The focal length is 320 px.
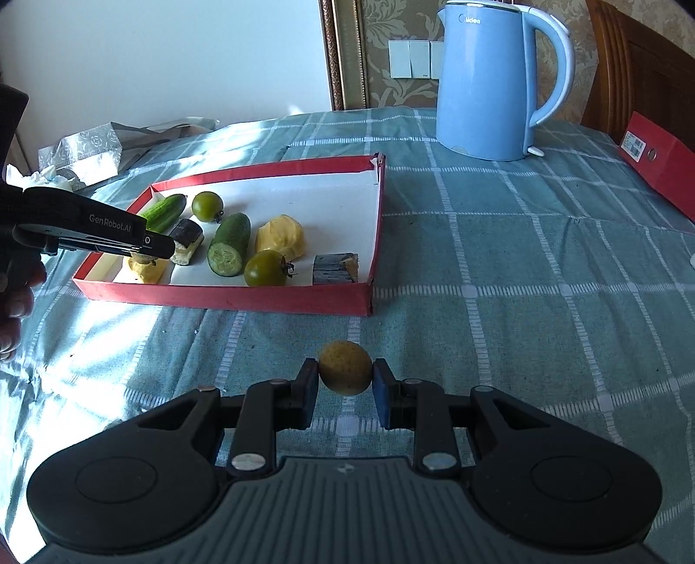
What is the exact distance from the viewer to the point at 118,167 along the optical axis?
1.652 feet

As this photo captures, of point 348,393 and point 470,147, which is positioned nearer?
point 348,393

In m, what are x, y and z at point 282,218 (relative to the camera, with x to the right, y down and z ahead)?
(-0.055, -0.063, 0.283)

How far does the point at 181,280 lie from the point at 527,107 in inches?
18.48

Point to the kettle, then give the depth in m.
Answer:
[482,87], 0.339 m

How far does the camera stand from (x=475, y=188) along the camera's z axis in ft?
1.125

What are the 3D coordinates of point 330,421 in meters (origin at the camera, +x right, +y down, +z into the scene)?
(-0.008, 0.079, 0.184)

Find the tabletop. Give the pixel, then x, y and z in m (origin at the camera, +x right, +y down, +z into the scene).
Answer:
(499,277), at (0.128, -0.009, 0.248)

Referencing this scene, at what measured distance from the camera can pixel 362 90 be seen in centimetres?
60.7

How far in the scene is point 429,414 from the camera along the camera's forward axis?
76 millimetres

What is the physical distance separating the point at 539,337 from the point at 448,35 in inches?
15.97

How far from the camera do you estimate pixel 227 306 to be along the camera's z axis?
0.245m

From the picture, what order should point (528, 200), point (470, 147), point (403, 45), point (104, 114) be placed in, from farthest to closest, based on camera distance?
1. point (104, 114)
2. point (403, 45)
3. point (470, 147)
4. point (528, 200)

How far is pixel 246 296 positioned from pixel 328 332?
0.214 feet

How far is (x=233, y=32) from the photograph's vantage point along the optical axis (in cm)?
53.9

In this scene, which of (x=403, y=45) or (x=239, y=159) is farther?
(x=403, y=45)

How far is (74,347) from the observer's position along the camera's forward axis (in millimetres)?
236

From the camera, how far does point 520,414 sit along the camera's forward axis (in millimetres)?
72

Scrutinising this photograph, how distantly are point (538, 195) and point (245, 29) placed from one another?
2.261 ft
